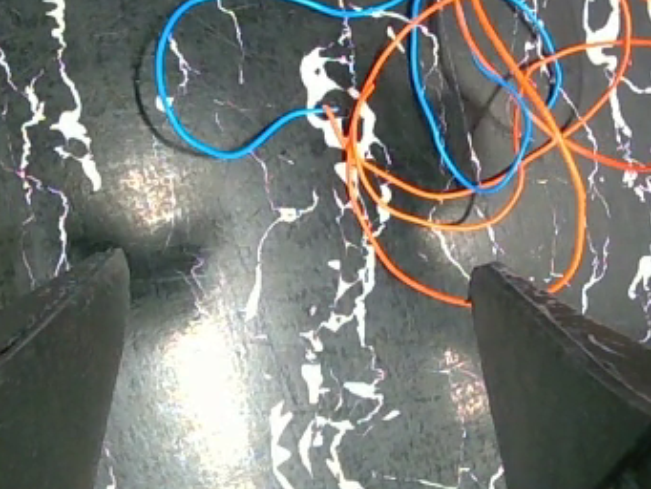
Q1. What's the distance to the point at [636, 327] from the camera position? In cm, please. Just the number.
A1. 33.0

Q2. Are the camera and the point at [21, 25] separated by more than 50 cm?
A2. no

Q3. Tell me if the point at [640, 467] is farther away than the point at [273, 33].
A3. no

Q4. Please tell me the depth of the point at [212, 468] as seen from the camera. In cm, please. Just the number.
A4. 26.0

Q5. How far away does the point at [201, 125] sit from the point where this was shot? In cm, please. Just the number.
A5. 24.9

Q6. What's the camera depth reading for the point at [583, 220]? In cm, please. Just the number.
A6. 31.4

